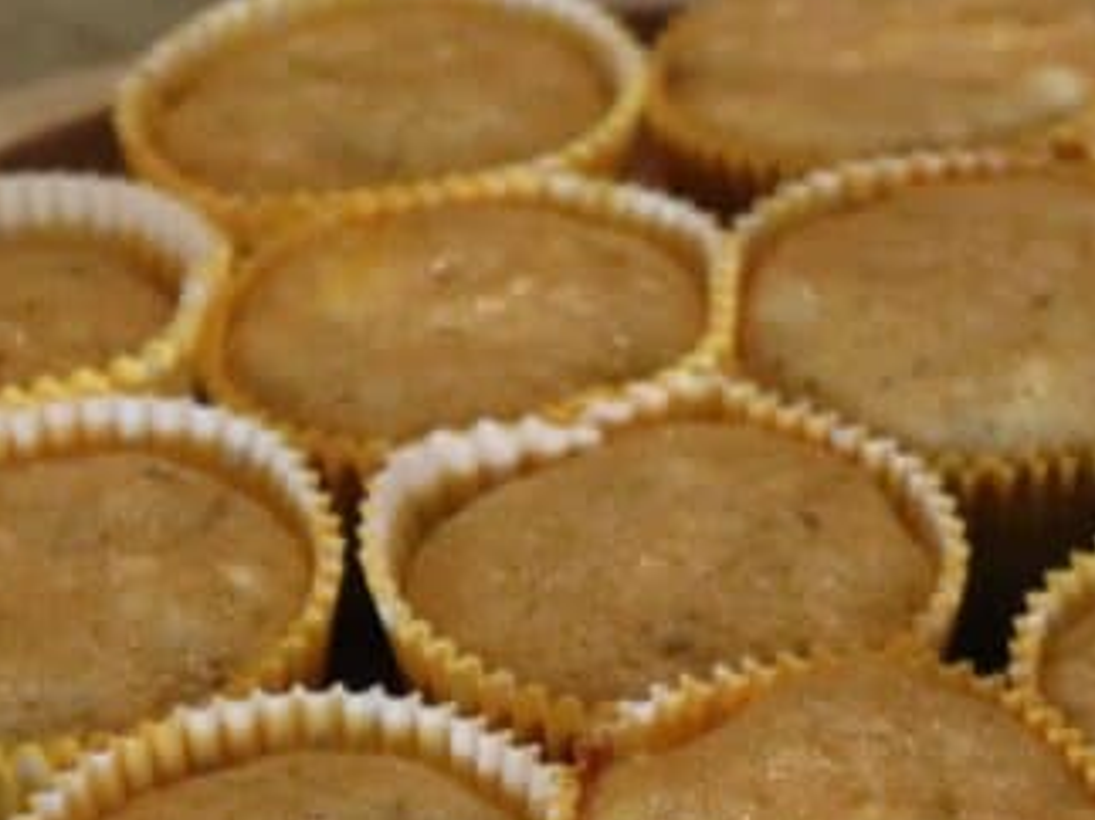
Input: For this image, determine the depth of the muffin at <652, 554>. (in cm)
Output: 55.6
Input: Checking: how far is the muffin at <652, 554> from the yellow striped cupcake liner at <537, 448>? (in cm)
Output: 2.8
Input: depth from camera for the spot at <1089, 509>
(in cm)
Output: 57.6
Input: What is the depth value of the spot at <686, 577>? (in cm)
Output: 55.3
Input: What depth would a depth sensor at the camera report for the yellow striped cupcake liner at <537, 448>? (in cm)
Output: 57.8
Input: From this vantage point, how far off is the spot at <506, 476>? (in cm)
Output: 57.9
Input: Give me the depth of the spot at <8, 462>. (in cm)
Output: 58.2
